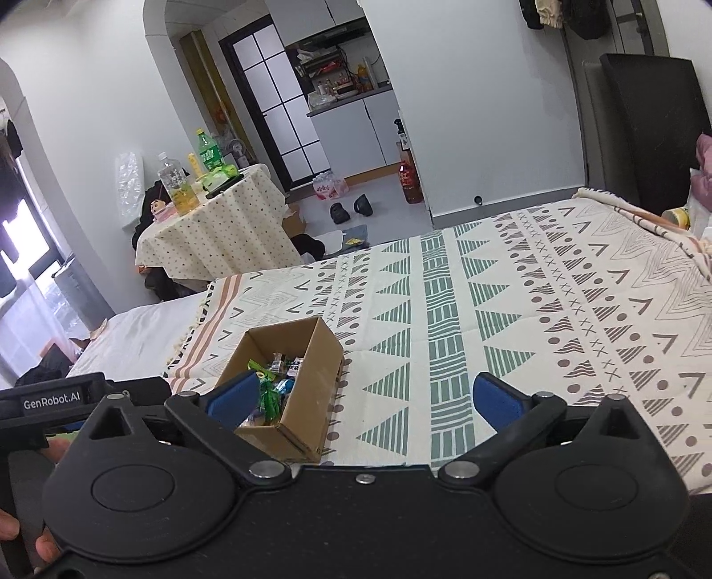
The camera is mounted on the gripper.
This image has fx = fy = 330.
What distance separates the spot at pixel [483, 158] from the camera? 152.6 cm
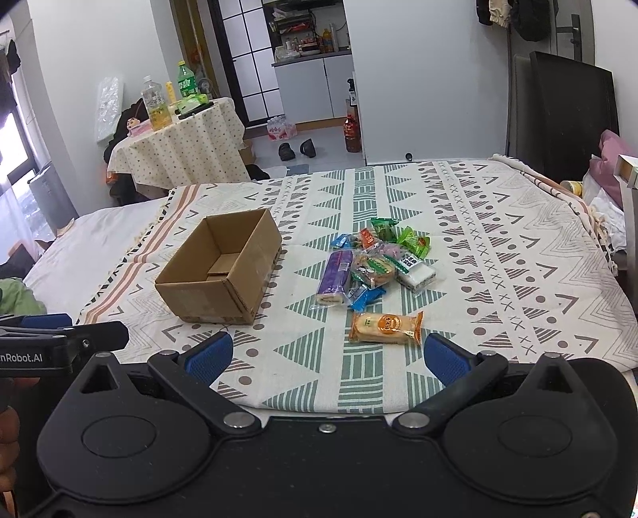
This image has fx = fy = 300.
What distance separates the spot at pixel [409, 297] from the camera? 43.7 cm
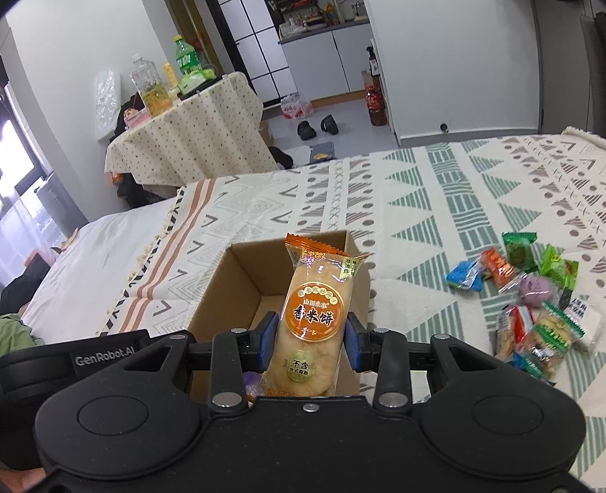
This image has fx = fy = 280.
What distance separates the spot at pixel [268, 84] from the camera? 281.8 cm
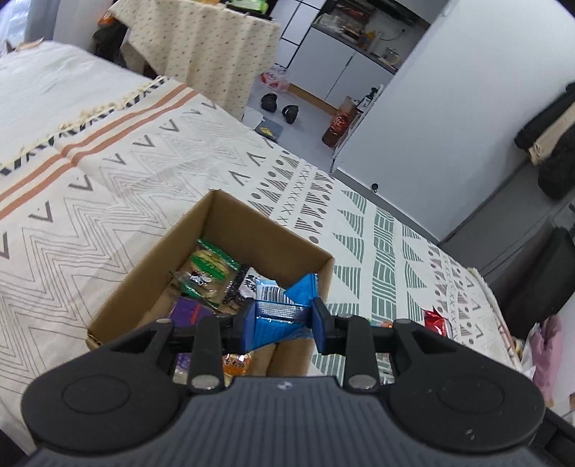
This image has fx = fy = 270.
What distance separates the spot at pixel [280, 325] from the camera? 13.2 cm
